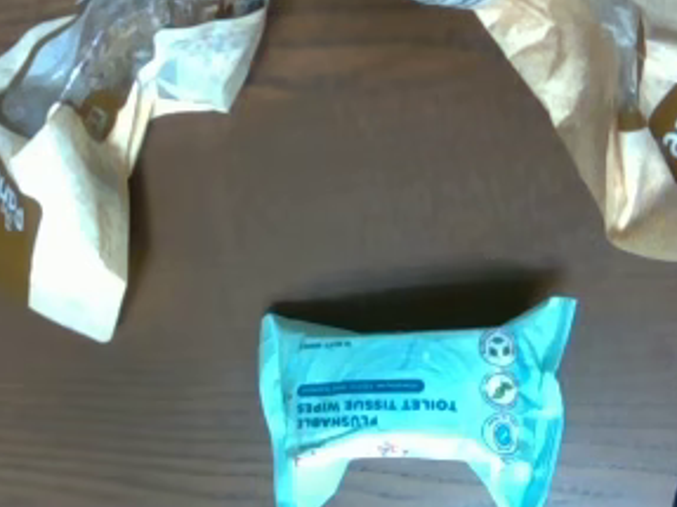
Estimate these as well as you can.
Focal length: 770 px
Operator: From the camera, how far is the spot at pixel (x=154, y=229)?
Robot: 14.1 in
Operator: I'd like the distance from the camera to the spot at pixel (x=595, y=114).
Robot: 11.2 in
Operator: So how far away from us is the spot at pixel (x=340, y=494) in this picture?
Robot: 13.5 in
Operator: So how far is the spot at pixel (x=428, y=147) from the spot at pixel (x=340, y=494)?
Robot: 6.1 in
